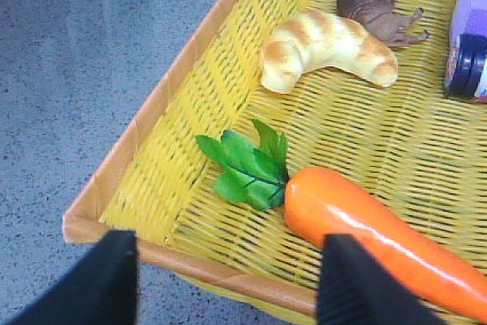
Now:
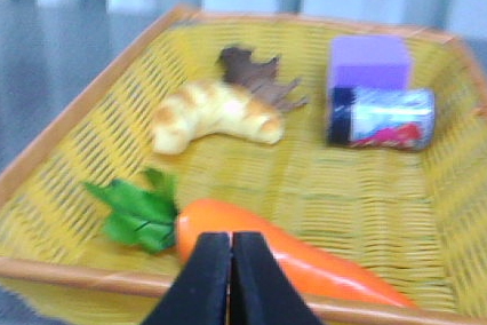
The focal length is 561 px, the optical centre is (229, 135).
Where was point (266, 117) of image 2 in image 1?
[383, 58]
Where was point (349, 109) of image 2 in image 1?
[479, 62]
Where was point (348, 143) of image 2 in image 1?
[471, 98]
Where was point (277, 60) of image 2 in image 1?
out of view
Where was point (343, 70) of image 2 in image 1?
[478, 13]
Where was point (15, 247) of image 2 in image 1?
[136, 207]
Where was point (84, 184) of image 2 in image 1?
[196, 135]
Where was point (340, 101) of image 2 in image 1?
[470, 51]
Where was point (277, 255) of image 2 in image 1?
[385, 241]
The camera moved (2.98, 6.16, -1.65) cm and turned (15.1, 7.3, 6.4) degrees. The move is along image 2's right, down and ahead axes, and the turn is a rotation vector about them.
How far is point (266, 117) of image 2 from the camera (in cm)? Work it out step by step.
Match in image 1: (383, 58)
Lens distortion: small
Without the rotation = (383, 58) rotated by (-15.1, -7.3, -6.4) degrees = (307, 194)
Disparity in y = 194 - 117 = 77 px
Pixels from centre = 194 - 135 = 59 px
Depth = (focal length * move down - pixels from centre * move ahead) / disparity = (561 * 6.16 - 59 * (-1.65)) / 77 = (3455.76 - (-97.35)) / 77 = 3553.11 / 77 = 46.1 cm
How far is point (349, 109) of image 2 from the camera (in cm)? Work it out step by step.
Match in image 1: (479, 62)
Lens distortion: small
Without the rotation = (479, 62) rotated by (-15.1, -7.3, -6.4) degrees = (395, 188)
Disparity in y = 188 - 109 = 79 px
Pixels from centre = 188 - 135 = 53 px
Depth = (focal length * move down - pixels from centre * move ahead) / disparity = (561 * 6.16 - 53 * (-1.65)) / 79 = (3455.76 - (-87.45)) / 79 = 3543.21 / 79 = 44.9 cm
